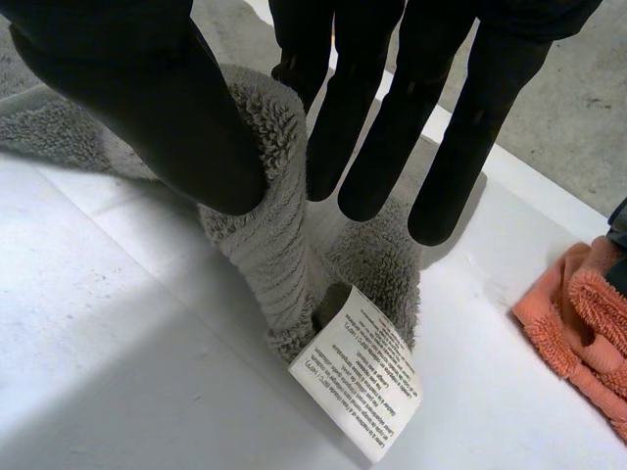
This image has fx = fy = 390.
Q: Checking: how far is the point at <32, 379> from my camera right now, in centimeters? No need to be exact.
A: 12 centimeters.
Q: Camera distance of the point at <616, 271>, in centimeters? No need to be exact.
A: 21 centimeters.
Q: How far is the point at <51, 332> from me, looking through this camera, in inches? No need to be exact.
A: 5 inches.
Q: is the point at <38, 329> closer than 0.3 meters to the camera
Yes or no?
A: Yes.
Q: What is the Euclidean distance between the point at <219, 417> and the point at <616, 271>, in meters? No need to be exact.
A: 0.22 meters.
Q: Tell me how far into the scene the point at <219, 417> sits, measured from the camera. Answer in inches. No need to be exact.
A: 5 inches.
